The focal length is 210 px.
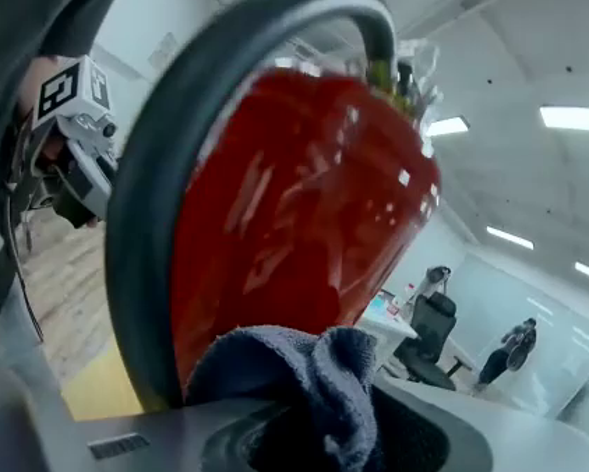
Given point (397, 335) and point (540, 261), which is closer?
point (397, 335)

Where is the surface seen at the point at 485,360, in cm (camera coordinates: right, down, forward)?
(411.1, 268.0, 287.4)

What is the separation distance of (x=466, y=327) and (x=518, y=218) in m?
3.104

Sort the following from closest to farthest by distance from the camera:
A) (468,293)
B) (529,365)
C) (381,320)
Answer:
1. (381,320)
2. (529,365)
3. (468,293)

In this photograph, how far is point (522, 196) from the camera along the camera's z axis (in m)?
2.780

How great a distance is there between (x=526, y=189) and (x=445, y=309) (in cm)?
348.3

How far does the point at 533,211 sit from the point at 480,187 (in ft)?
4.491

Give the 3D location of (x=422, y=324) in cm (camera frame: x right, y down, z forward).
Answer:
(119.2, 82.8, 162.7)

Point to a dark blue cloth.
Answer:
(323, 387)

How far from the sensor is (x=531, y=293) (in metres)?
2.671

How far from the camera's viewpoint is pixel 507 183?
9.639 feet

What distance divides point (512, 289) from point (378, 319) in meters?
5.151

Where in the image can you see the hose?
(165, 186)

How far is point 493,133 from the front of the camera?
236.7 cm

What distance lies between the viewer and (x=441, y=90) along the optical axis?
100.51 inches

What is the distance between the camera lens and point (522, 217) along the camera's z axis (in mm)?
3184

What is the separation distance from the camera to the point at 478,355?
10.167 feet

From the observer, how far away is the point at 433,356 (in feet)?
4.891

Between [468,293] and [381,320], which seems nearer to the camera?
[381,320]
